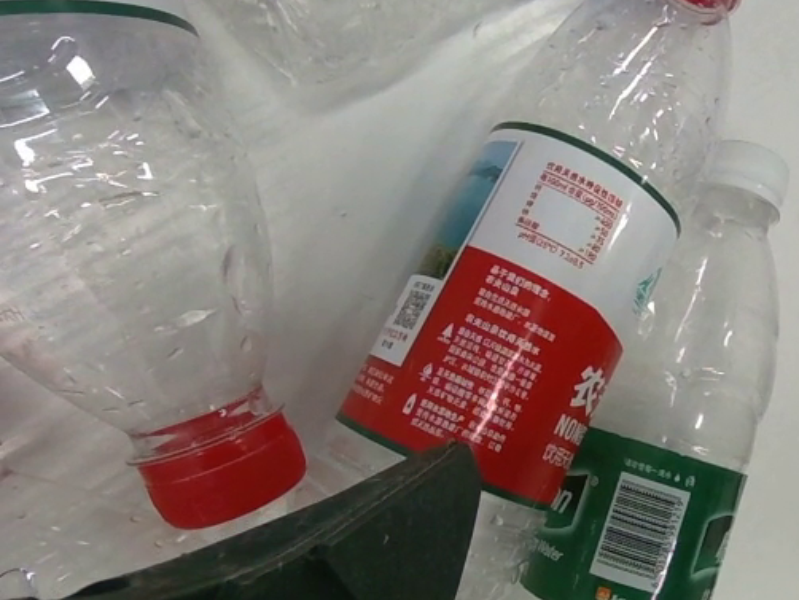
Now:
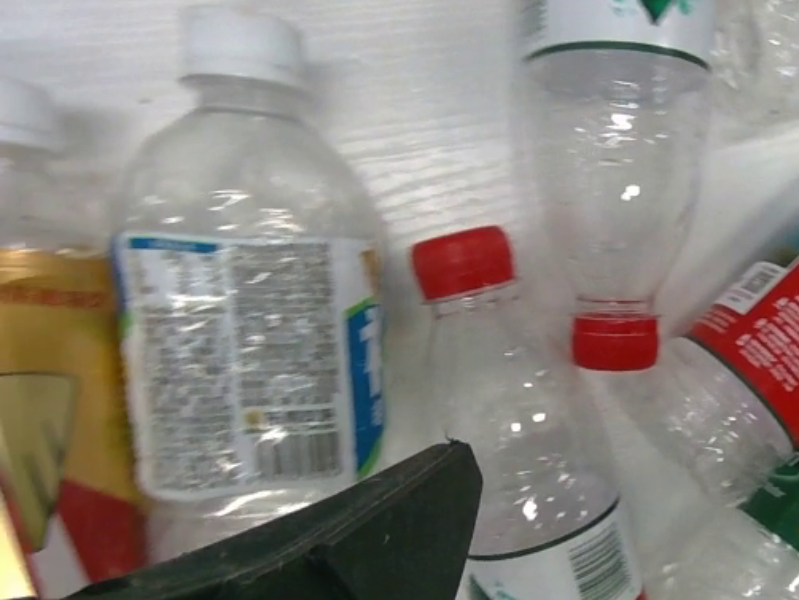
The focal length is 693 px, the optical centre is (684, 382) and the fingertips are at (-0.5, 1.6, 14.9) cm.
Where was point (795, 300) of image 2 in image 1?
[464, 323]
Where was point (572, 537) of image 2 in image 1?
out of view
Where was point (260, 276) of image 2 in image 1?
out of view
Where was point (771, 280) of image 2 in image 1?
[426, 304]
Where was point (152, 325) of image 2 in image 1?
out of view
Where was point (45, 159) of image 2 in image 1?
out of view
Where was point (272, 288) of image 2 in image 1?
out of view
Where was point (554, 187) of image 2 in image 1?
out of view
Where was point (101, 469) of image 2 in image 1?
out of view
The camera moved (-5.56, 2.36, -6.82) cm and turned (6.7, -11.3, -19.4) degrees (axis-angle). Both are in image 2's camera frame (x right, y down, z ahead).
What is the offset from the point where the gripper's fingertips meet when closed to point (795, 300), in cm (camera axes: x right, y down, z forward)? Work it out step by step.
Match in image 1: (464, 323)
Lens distortion: small
Corrected for the turn = (464, 323) rotated by (-6.7, 11.3, 19.4) degrees = (623, 359)
Parallax in x = 623 - 795 = -172 px
Pixels from centre = 623 - 684 = -61 px
Depth = (focal length * move right - pixels from centre * move ahead) / parallax = (693 * (-5.56) - (-61) * (-6.82)) / (-172) = (-3853.08 - 416.02) / (-172) = -4269.1 / (-172) = 24.8 cm
Right of the camera = (x - centre x) * depth / focal length = (795 - 684) * 24.8 / 693 = 4.0 cm
Down from the camera = (y - centre y) * depth / focal length = (300 - 382) * 24.8 / 693 = -2.9 cm
From the fingertips = (right, down, depth) - fingertips = (4.0, -2.9, 24.8) - (-0.5, 1.6, 14.9) = (4.5, -4.5, 9.9) cm
Between the fingers? no
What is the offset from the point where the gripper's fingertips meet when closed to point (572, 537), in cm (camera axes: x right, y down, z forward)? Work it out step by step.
Match in image 1: out of view, so can't triangulate
Depth: about 22.7 cm
Right of the camera = (x - centre x) * depth / focal length = (572 - 684) * 22.7 / 693 = -3.7 cm
Down from the camera = (y - centre y) * depth / focal length = (537 - 382) * 22.7 / 693 = 5.1 cm
From the fingertips = (right, down, depth) - fingertips = (-3.7, 5.1, 22.7) - (-0.5, 1.6, 14.9) = (-3.2, 3.5, 7.8) cm
Between the fingers? no
